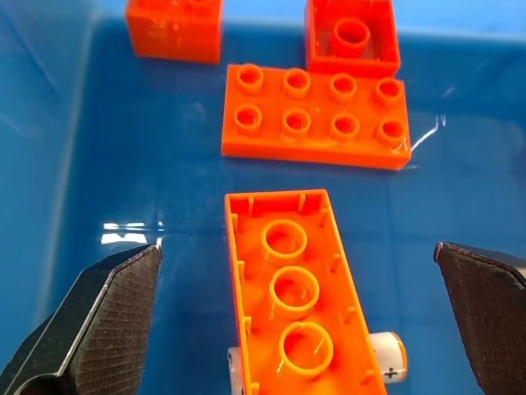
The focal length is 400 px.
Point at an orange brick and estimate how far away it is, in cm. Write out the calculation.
Pixel: (292, 114)
Edges: (224, 109), (408, 124)
Size in pixels = sqrt((408 - 224)**2 + (124 - 109)**2) = 185 px
Real size ~ 6.7 cm
Depth = focal length * real size / size in pixels = 400 * 6.7 / 185 = 14.5 cm
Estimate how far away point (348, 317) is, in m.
0.109
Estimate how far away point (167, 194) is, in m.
0.141
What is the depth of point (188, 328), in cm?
12.6
